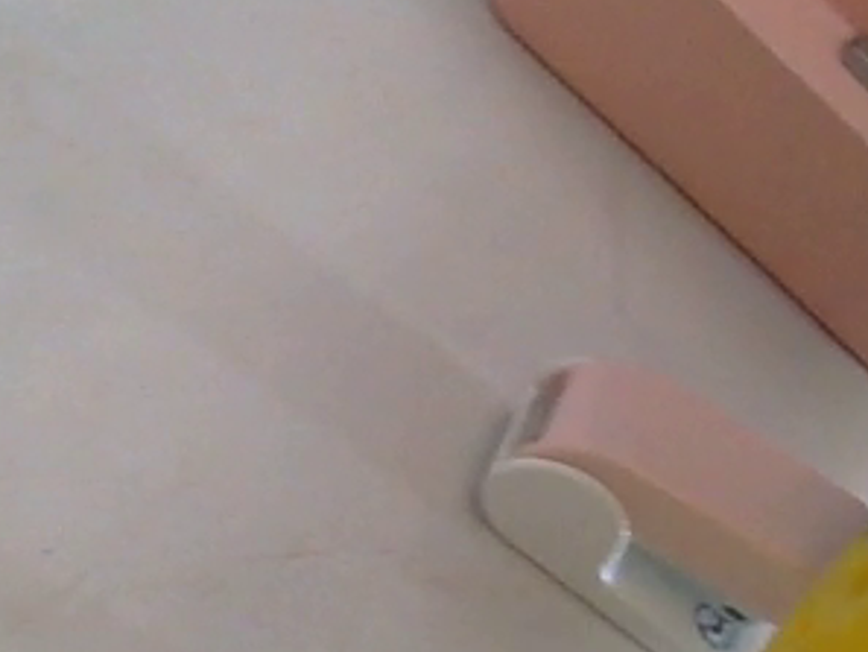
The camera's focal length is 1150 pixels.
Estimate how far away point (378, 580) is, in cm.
19.0
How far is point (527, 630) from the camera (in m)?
0.202
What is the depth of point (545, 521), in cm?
19.7
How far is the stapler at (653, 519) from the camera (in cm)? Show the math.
Real span ≈ 4.0 cm
Edges: (590, 601), (730, 421)
Span in pixels = √((730 - 590)² + (601 - 421)²) = 228 px
Depth = focal length × real span / span in pixels = 1150 × 4.0 / 228 = 20.2 cm
